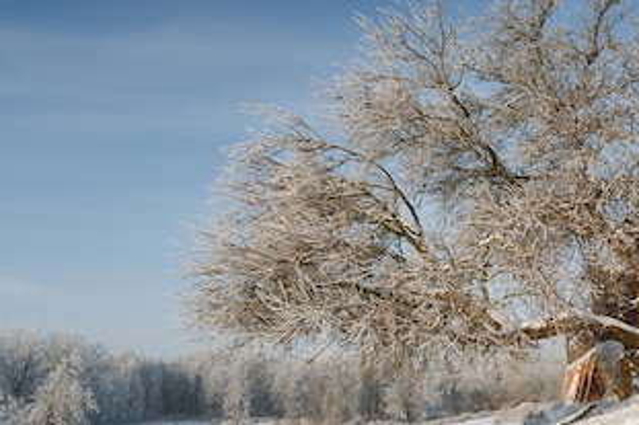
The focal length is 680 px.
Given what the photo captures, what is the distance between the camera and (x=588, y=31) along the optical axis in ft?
47.1

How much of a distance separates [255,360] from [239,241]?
8.02ft

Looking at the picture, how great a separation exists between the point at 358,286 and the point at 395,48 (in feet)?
16.1

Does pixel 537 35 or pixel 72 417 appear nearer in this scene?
pixel 537 35

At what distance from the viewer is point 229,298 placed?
44.2 feet

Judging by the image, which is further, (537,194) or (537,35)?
(537,35)

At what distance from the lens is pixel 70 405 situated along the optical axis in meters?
39.7

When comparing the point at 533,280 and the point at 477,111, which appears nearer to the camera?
the point at 533,280

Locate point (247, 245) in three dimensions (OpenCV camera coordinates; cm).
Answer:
(-137, 64, 1321)

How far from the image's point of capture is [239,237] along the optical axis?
44.5ft

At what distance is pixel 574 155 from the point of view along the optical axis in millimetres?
11506

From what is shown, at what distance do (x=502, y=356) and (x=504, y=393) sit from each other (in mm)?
66705

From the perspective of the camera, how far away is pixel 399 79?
44.2 ft

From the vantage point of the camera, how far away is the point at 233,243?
13.4 meters

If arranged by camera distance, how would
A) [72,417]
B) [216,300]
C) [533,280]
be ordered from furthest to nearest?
[72,417]
[216,300]
[533,280]

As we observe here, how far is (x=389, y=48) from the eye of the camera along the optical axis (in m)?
13.9

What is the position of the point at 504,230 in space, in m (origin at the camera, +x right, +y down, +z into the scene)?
(3.19, 0.32, 11.59)

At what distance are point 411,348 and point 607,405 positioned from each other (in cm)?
565

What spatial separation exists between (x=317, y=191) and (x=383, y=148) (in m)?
1.69

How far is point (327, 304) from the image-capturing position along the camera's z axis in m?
12.4

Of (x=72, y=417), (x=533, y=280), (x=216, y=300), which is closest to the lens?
(x=533, y=280)

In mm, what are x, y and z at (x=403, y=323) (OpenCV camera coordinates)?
(1574, 2058, 12567)

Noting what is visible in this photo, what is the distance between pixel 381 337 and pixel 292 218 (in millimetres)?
2782
